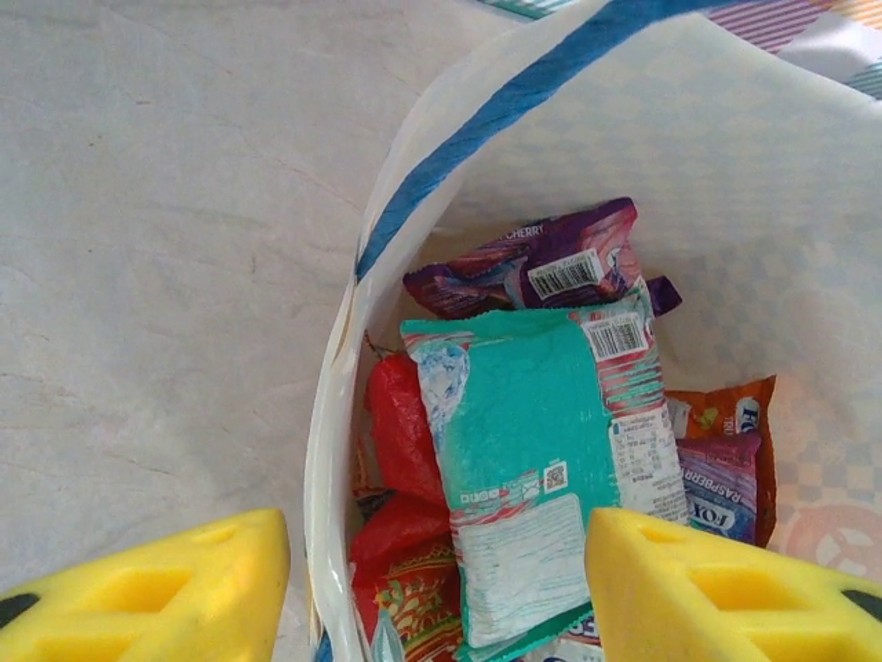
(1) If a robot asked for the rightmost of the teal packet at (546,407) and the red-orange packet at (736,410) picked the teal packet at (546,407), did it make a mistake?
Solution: yes
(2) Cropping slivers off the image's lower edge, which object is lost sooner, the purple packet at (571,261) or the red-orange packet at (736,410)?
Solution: the red-orange packet
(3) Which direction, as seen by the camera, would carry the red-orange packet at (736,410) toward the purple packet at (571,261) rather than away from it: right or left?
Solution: left
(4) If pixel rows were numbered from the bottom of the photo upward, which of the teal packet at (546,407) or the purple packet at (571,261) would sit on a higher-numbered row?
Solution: the purple packet
